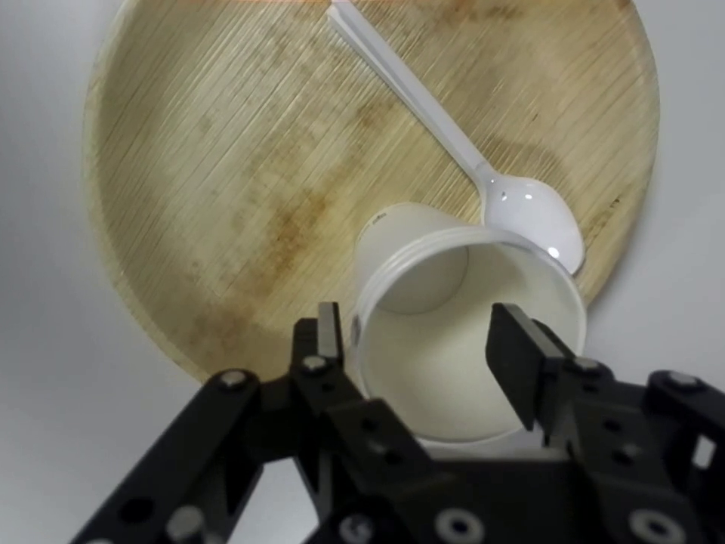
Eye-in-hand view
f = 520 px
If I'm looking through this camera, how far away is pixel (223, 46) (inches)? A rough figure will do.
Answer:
roughly 9 inches
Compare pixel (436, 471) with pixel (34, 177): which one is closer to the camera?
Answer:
pixel (436, 471)
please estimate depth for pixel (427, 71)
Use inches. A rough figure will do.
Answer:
roughly 10 inches
